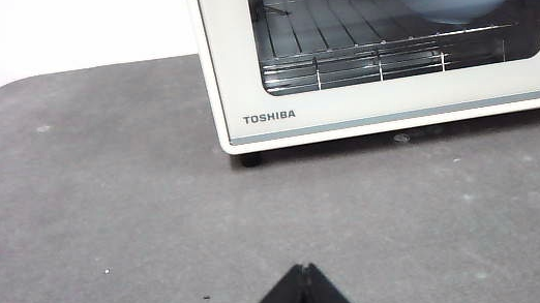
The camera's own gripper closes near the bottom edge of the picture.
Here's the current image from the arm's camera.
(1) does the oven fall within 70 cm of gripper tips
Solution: Yes.
